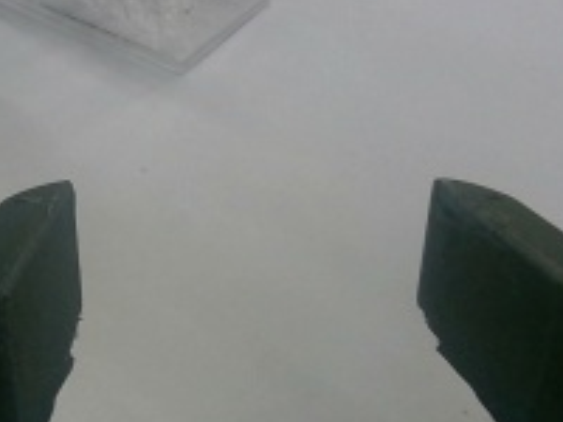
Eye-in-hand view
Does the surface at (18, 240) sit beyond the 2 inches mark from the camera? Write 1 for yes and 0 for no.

1

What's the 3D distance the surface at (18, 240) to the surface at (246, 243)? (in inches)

6.4 inches.

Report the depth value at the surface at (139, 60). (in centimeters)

31.4 centimeters.

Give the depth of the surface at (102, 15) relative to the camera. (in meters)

0.319 meters.

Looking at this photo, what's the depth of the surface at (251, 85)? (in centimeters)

30.4 centimeters.

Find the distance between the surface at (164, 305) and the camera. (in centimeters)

22.0 centimeters.

